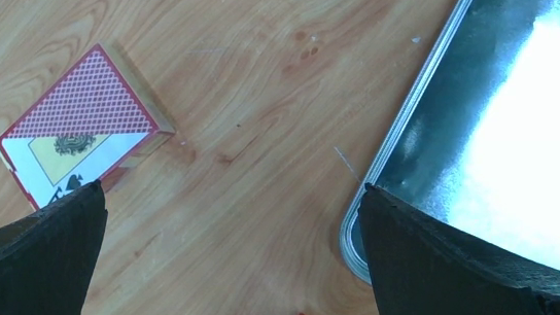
* **fingers to the metal tray at pixel x=523, y=149 forward along the gripper's pointing direction:** 45 millimetres
* **lateral gap from the gripper to the metal tray at pixel x=523, y=149:** Right 134 millimetres
